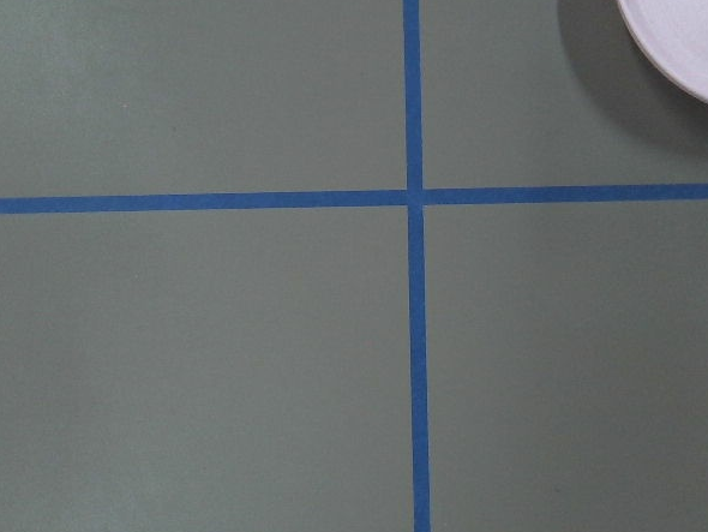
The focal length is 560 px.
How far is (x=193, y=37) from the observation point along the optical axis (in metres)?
0.36

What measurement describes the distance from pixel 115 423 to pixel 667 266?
1.179 ft

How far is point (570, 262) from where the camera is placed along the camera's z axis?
34.6 cm

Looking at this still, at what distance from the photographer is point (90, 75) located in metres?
0.36

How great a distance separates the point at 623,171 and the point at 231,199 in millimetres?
246

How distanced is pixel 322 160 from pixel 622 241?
19.4cm

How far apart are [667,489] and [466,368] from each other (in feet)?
0.48

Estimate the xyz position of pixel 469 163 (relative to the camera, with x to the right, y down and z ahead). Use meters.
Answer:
(0.073, -0.064, 0.350)

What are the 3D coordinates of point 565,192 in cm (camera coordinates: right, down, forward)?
(13.2, -4.6, 34.7)

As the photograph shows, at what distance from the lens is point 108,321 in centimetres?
35.3

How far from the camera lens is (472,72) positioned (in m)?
0.35

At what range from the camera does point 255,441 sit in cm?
34.9

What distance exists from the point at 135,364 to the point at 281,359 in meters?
0.09

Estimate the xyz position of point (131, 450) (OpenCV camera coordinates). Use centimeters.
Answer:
(-14.0, 11.6, 35.1)

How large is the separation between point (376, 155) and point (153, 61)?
0.15m

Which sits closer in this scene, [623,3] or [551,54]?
[623,3]

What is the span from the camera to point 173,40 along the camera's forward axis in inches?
14.07

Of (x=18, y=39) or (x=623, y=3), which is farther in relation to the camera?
(x=18, y=39)

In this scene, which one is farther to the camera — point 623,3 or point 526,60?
point 526,60

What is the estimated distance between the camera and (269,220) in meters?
0.35

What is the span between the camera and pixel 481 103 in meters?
0.35
